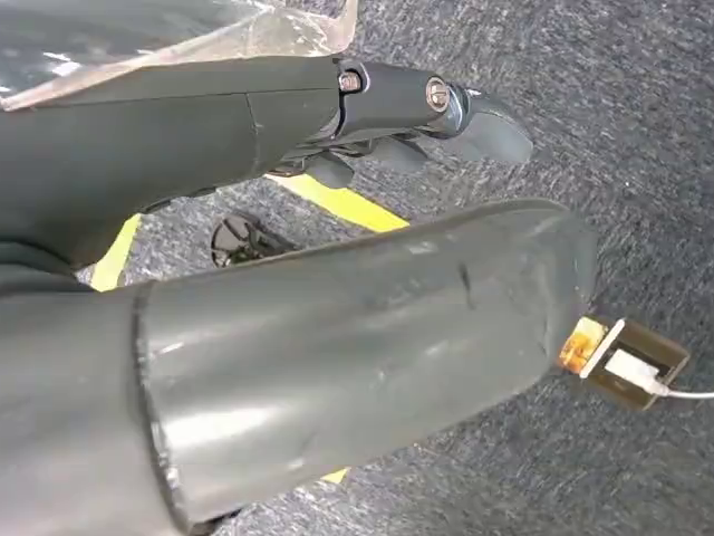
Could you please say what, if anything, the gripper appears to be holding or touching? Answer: The tip of the large grey finger appears to be touching or very near a small brown and orange object with a white plug in it.
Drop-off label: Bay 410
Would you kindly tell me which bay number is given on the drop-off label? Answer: The drop-off label gives bay number 410.
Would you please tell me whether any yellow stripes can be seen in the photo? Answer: Yes, there are.
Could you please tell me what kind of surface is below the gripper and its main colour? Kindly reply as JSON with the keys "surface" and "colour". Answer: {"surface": "carpet", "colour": "grey"}
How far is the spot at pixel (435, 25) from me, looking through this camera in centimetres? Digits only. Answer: 59.1
